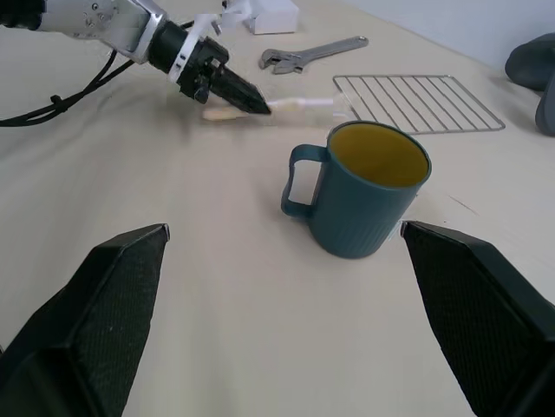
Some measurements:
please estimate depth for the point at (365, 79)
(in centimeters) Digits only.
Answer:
54.2
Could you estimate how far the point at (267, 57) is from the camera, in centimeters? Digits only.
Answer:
51.1
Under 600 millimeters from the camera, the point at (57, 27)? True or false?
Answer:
true
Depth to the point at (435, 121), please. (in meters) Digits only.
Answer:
0.478
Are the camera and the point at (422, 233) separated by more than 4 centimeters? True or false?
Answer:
true
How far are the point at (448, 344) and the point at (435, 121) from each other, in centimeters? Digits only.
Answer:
46.9
